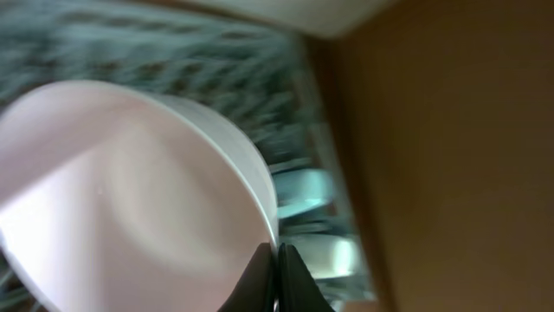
- Identify the one closer to the camera: the point at (x=26, y=48) or the point at (x=389, y=276).
= point at (x=26, y=48)
- Not the pixel distance, the real one: how far is the point at (x=26, y=48) from the point at (x=325, y=245)? Answer in inches.
= 17.2
- Which is further off, the point at (x=248, y=107) or the point at (x=289, y=276)?
= point at (x=248, y=107)
- I'm wondering how far the point at (x=389, y=276) is from the point at (x=289, y=276). Answer in inches.
= 26.3
- How far away does the point at (x=325, y=245) sit from the point where this was shot? Answer in inches.
= 17.1
- Along the viewing direction, how far away is the point at (x=312, y=165)? Answer in inches.
= 18.5
- What is the depth value of the point at (x=478, y=113)? Answer in inches.
= 18.9
- What's the 3D distance the point at (x=312, y=165) to the point at (x=478, y=113)? Answer in inches.
= 11.9
